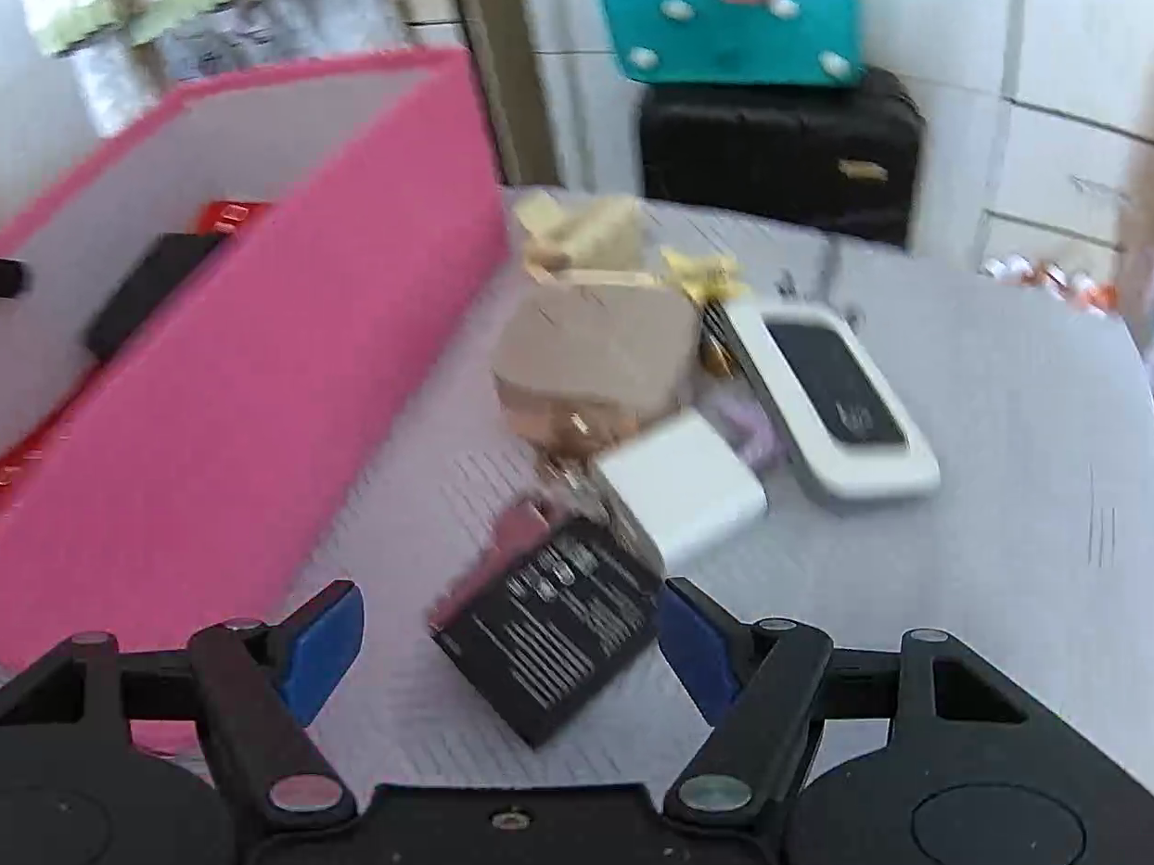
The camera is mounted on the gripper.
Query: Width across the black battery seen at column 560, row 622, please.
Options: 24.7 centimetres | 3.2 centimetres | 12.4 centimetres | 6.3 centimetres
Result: 6.3 centimetres
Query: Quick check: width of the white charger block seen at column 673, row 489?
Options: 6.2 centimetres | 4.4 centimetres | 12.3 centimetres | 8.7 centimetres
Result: 4.4 centimetres
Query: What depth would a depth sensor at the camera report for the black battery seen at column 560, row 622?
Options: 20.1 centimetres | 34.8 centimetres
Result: 20.1 centimetres
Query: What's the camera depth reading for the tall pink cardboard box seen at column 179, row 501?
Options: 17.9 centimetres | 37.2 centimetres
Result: 17.9 centimetres
